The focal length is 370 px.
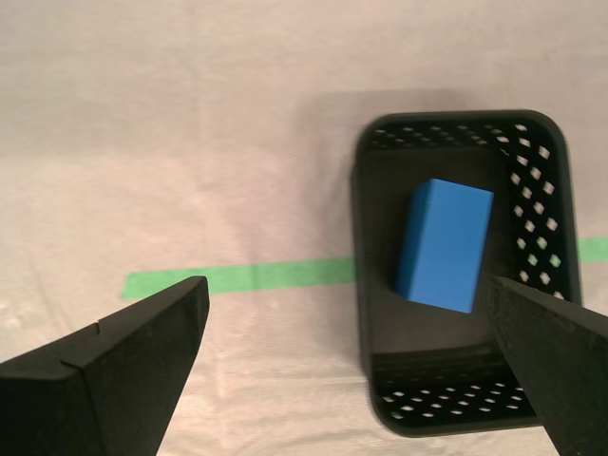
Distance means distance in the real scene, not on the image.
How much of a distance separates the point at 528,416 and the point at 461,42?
270 millimetres

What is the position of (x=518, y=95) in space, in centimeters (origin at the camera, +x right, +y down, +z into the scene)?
(16.3, -10.8, 29.0)

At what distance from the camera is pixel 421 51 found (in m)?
0.287

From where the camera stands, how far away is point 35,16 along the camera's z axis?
27.2 centimetres

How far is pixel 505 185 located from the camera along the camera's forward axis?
285mm

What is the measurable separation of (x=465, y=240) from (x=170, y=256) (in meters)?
0.204

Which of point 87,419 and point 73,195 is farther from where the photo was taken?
point 73,195

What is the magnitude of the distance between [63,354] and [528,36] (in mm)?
361

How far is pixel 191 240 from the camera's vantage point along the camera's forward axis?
0.271 metres

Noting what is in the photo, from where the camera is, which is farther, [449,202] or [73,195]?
[73,195]

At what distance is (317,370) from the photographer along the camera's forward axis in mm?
272

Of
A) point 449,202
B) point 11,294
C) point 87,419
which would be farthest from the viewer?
point 11,294

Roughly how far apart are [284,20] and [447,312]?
0.253 meters

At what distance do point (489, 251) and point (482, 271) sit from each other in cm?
1.6

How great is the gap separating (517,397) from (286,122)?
0.824 ft

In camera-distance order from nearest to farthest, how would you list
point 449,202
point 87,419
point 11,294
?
point 87,419, point 449,202, point 11,294

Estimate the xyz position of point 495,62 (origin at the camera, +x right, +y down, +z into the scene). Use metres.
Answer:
(0.145, -0.134, 0.290)

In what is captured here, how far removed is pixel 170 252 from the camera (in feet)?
0.885

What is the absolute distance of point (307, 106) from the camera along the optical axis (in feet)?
0.919

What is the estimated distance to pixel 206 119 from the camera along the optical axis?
0.903ft

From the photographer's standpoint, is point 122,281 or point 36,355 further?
point 122,281

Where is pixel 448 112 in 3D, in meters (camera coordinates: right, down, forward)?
(0.085, -0.074, 0.229)

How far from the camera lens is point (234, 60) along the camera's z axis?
278mm
